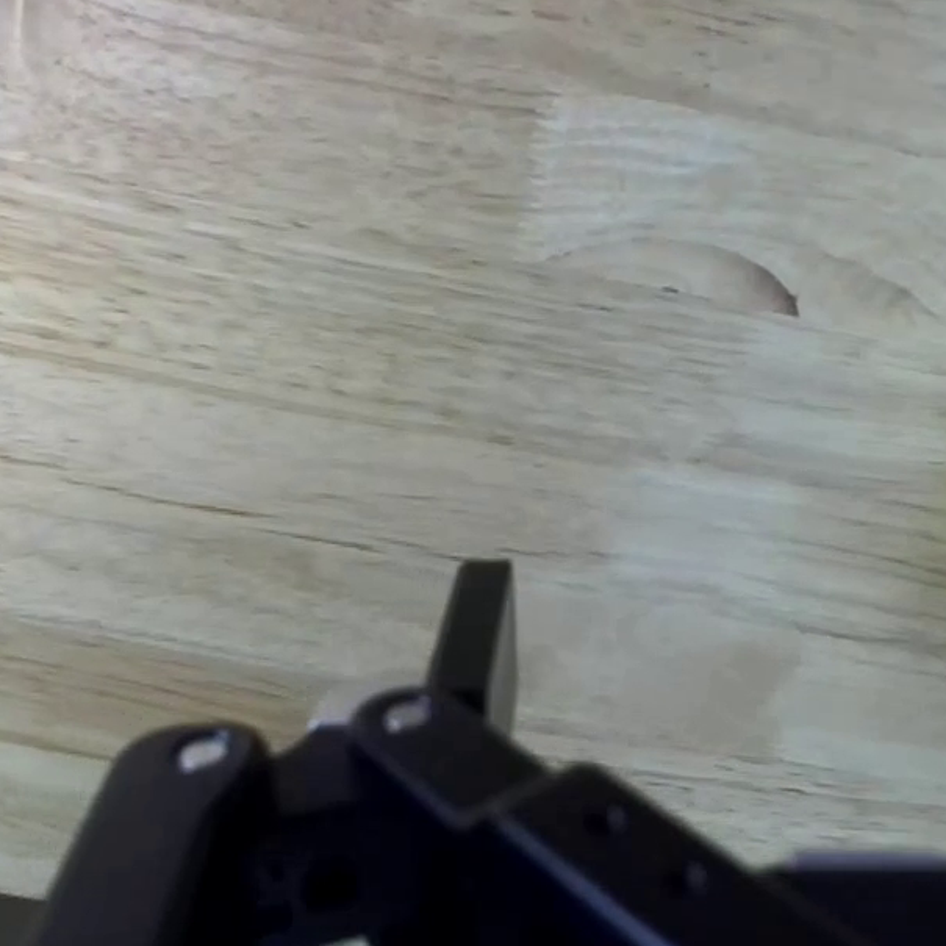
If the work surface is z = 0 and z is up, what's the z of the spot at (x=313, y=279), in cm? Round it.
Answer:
It's 0 cm up.
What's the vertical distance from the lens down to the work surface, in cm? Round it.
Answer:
The camera is at 33 cm.
